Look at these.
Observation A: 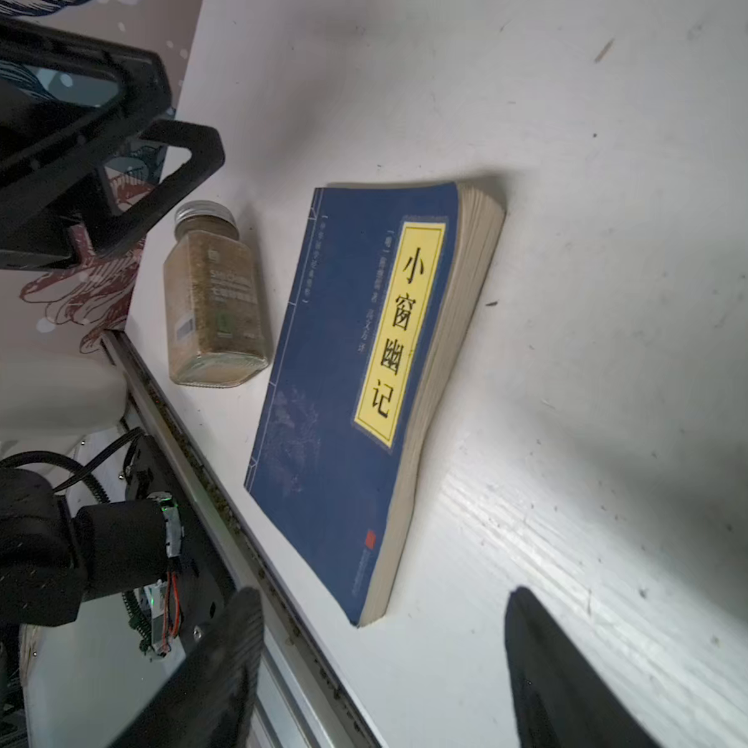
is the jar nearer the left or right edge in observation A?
left
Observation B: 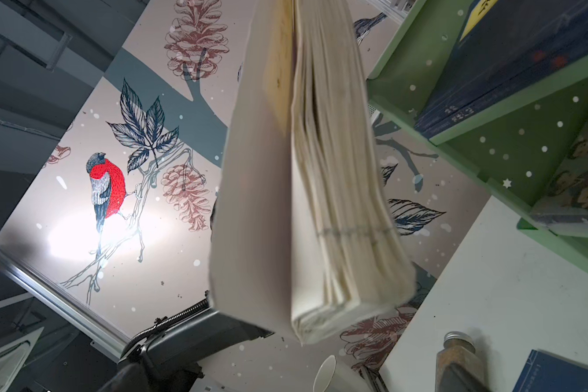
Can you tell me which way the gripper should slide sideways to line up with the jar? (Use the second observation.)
right
